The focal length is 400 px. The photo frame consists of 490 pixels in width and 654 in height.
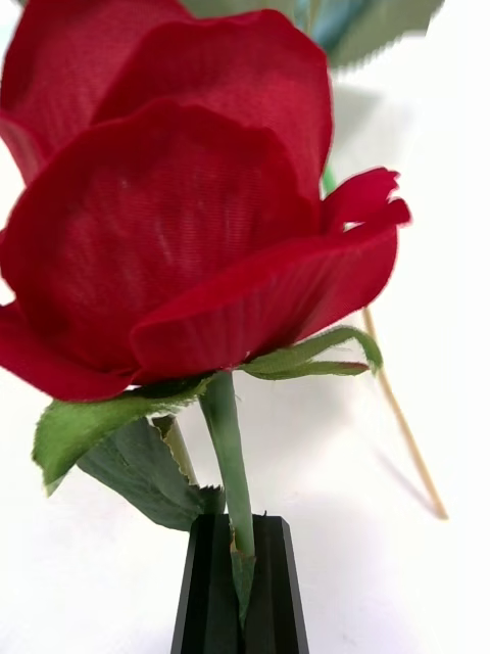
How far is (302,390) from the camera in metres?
0.182

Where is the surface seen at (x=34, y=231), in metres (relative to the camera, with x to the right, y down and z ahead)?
(-0.032, -0.014, 0.060)

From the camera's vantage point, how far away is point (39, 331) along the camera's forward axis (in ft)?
0.225

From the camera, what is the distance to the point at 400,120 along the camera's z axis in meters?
0.229

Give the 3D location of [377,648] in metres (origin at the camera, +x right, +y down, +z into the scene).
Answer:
(0.057, 0.137, 0.169)

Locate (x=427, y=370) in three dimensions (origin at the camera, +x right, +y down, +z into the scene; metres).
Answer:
(0.093, 0.022, 0.201)

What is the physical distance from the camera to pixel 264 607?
0.260 feet

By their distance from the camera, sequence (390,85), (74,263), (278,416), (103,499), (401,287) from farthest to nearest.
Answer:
(390,85)
(401,287)
(278,416)
(103,499)
(74,263)

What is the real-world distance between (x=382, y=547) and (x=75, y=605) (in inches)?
5.05

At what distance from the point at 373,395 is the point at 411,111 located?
0.169 meters

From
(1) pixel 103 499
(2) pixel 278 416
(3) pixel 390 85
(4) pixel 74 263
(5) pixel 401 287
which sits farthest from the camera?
(3) pixel 390 85

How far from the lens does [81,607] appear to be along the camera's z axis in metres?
0.145

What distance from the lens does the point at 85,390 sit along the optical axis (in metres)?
0.066

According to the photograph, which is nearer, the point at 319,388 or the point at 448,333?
the point at 319,388

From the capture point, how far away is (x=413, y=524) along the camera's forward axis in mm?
184

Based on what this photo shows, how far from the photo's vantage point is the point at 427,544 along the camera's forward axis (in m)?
0.184

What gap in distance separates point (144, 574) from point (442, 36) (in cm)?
33.9

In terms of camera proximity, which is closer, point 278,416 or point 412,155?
point 278,416

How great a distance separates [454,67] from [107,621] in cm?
34.4

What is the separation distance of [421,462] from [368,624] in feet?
0.241

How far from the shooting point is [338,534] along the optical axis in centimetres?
17.4

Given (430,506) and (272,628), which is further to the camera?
(430,506)
